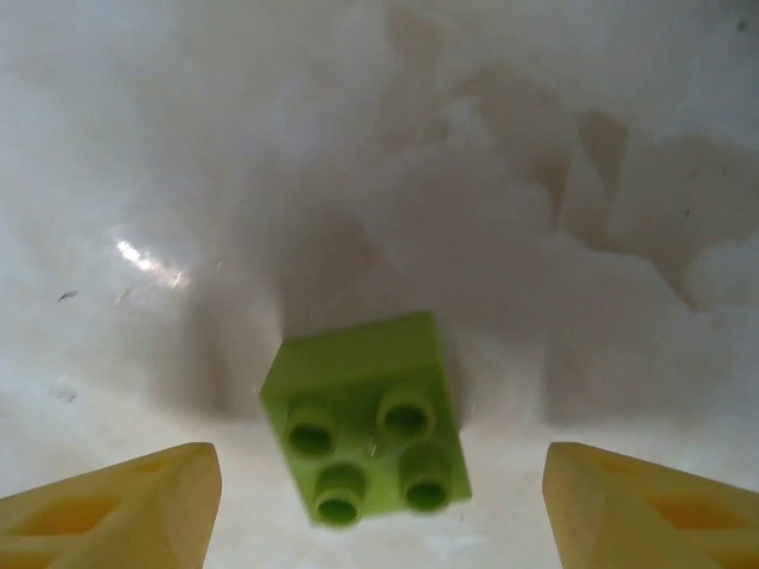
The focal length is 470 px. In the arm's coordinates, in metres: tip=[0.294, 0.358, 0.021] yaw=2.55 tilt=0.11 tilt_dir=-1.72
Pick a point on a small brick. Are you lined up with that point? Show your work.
Small brick: pixel (369, 415)
Where the gripper would land: (382, 465)
Gap right in the picture: about -0.002 m
Gap up in the picture: about 0.018 m
Picture right, in the arm's axes = (cos(yaw), sin(yaw)) = (cos(2.55), sin(2.55)) = (-0.830, 0.558)
Picture up, in the arm's axes = (-sin(yaw), cos(yaw)) = (-0.558, -0.830)
Move = gap right * picture right + gap up * picture up = -0.002 * (-0.830, 0.558) + 0.018 * (-0.558, -0.830) = (-0.008, -0.016) m
Goal = tip + move = (0.294, 0.358) + (-0.008, -0.016) = (0.286, 0.342) m
Distance to move = sqrt((-0.008)^2 + (-0.016)^2) = 0.018 m
Lined up (within 0.02 m)? 0.018 < 0.02, so yes
